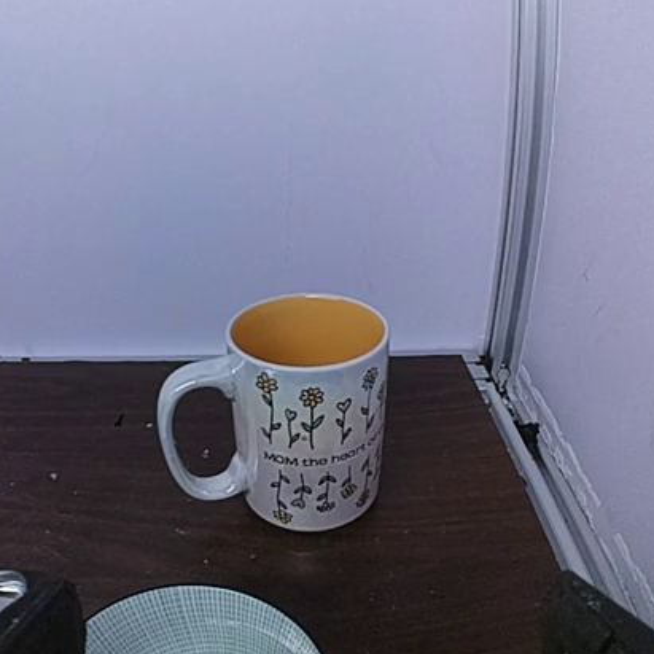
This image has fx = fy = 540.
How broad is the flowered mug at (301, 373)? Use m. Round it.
My estimate is 0.12 metres.
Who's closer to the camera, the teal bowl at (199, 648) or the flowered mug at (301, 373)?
the teal bowl
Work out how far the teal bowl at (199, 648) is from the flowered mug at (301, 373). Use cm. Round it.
Around 13 centimetres, point to point.
